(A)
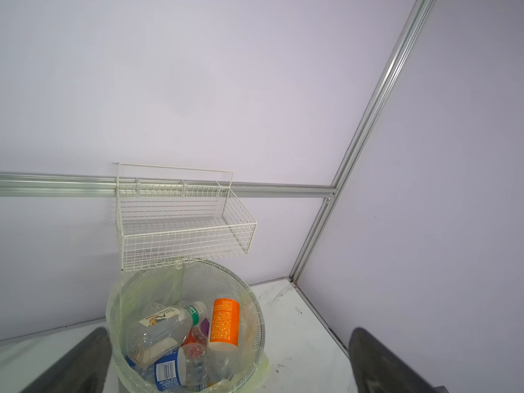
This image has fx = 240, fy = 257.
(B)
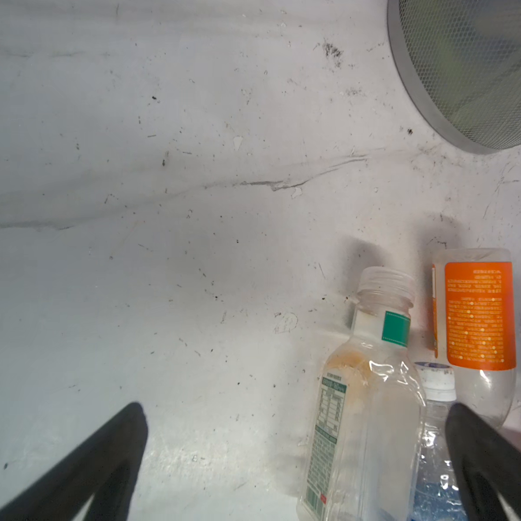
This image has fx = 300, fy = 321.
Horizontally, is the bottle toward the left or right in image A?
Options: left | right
left
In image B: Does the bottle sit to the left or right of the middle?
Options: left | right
right
